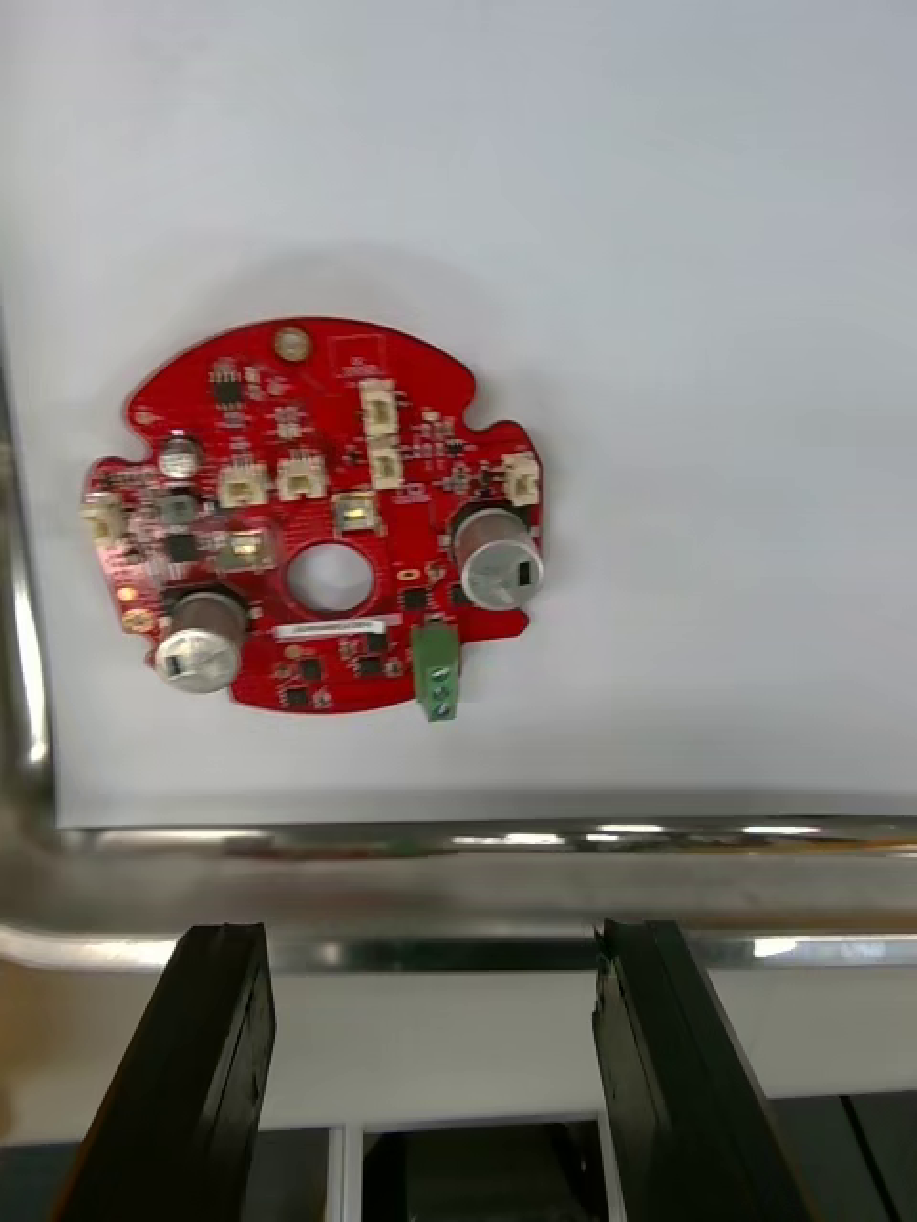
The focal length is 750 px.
**How wide is the round red circuit board from the gripper's point of view? Use a full sentence.**
A grasp on the round red circuit board requires a jaw opening of about 9 centimeters.

**How far is the round red circuit board from me, looking through this camera? Use a full sentence.**
The camera sees the round red circuit board at a depth of 15 centimeters.

